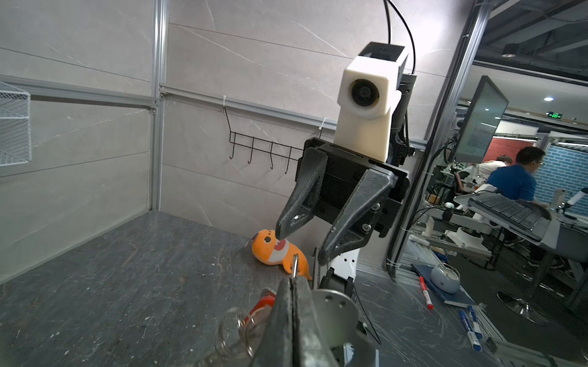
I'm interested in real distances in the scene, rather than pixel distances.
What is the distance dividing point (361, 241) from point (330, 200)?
0.05m

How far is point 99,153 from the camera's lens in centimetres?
65.2

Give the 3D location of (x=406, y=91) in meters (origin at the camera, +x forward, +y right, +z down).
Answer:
(0.211, 0.116, -0.079)

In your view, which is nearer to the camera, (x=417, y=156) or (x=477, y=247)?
(x=417, y=156)

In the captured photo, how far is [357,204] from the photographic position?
14.9 centimetres

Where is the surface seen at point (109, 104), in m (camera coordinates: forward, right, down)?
(0.649, -0.584, -0.204)

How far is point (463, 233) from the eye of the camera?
3.717ft

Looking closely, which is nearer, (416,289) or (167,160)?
(416,289)

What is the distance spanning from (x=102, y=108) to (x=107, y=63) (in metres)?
0.13

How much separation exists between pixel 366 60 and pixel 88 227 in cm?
91.2

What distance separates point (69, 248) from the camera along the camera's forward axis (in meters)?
0.60

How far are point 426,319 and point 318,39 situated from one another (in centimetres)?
89.9

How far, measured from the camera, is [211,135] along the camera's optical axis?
0.83m

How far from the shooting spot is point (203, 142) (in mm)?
840

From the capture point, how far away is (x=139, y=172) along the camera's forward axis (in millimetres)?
815

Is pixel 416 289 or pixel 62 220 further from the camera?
pixel 416 289

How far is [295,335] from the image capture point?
69mm
